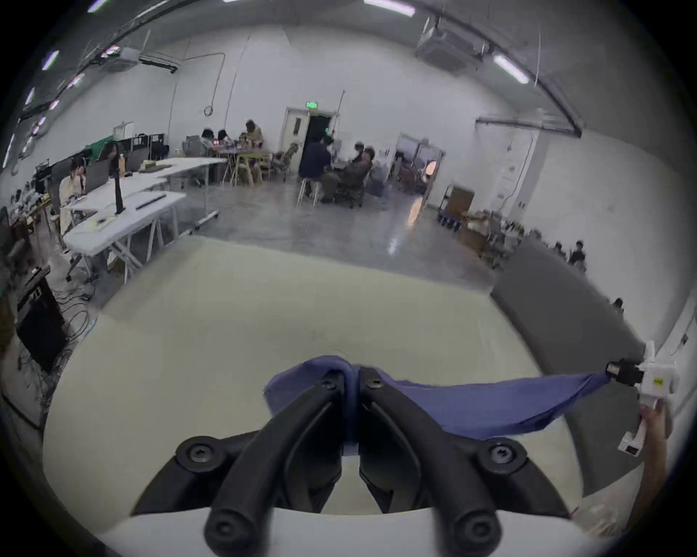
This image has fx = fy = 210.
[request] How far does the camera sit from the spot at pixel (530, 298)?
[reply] roughly 0.870 m
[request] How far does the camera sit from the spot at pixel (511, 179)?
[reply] roughly 5.111 m
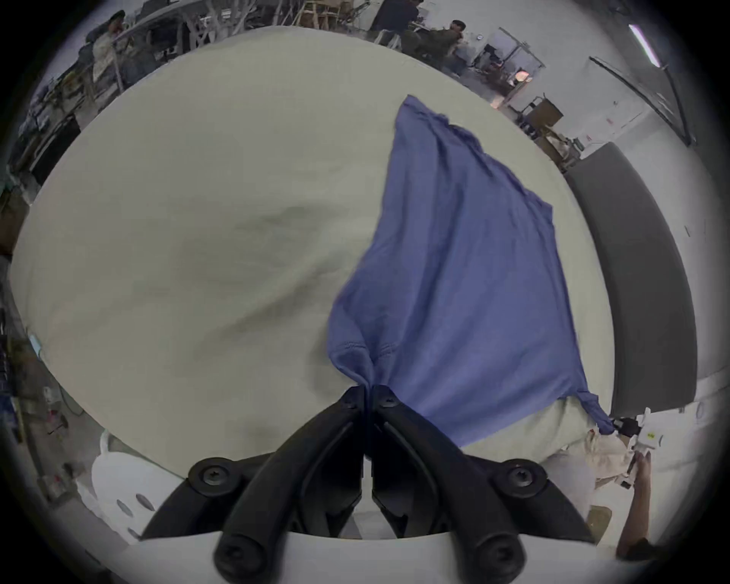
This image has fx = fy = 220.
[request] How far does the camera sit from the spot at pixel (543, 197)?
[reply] roughly 0.453 m
